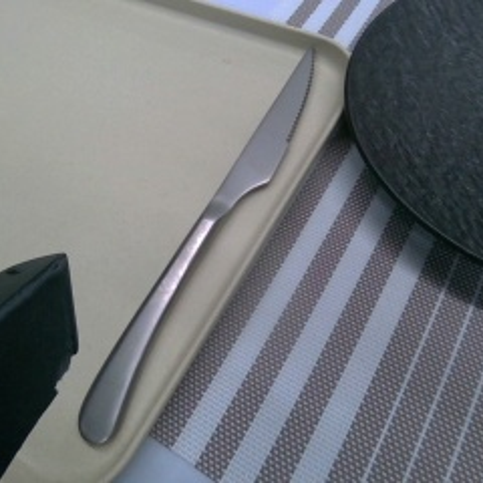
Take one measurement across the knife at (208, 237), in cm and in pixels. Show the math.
Actual size ~ 22.4 cm
Edges: (84, 439), (313, 67)
Apparent size = sqrt((313 - 84)**2 + (439 - 67)**2) = 437 px
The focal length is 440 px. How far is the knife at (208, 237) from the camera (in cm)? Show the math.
Distance from the camera = focal length * actual size / apparent size = 440 * 22.4 / 437 = 22.6 cm
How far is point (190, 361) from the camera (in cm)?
18.2
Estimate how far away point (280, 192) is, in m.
0.22
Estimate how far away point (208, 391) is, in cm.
18.3
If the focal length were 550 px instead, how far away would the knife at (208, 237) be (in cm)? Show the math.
Distance from the camera = focal length * actual size / apparent size = 550 * 22.4 / 437 = 28.2 cm
